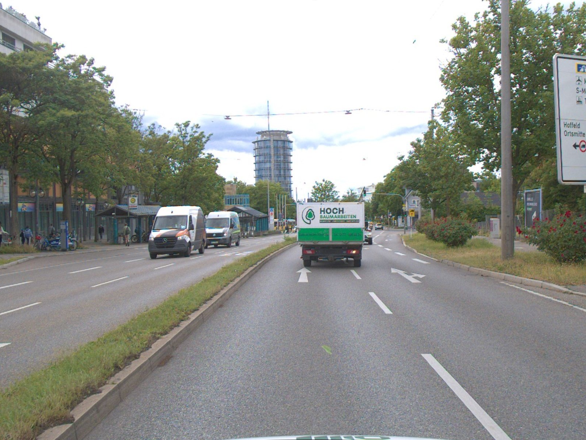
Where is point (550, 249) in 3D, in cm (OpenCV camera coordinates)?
(735, 80, 1667)

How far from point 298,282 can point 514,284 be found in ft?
17.3

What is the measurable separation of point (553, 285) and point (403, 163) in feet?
117

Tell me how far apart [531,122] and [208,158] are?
59404 millimetres

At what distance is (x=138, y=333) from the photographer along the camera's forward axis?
7.10 meters

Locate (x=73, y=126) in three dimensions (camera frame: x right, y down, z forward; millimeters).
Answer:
(-13211, -5360, 36039)

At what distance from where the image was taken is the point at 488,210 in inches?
3090

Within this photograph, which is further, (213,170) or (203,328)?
(213,170)

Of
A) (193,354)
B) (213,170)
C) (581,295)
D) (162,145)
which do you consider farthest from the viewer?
(162,145)

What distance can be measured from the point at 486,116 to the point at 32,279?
16.3 meters

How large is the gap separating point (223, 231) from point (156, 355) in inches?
1450

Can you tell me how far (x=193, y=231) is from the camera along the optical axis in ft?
103

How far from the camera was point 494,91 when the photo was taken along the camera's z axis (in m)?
20.7

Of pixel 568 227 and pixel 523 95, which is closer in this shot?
pixel 568 227

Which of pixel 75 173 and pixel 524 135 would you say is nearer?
pixel 524 135

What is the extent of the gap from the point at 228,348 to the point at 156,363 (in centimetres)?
128

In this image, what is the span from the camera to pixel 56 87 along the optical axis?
1466 inches

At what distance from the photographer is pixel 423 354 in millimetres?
6875

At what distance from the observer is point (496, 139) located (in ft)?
65.9

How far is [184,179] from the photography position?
242ft

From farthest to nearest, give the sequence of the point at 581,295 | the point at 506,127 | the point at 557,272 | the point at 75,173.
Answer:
the point at 75,173 > the point at 506,127 > the point at 557,272 > the point at 581,295

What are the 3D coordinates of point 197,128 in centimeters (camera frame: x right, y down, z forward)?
(-1206, -1092, 7488)

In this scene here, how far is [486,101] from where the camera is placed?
19.9 meters
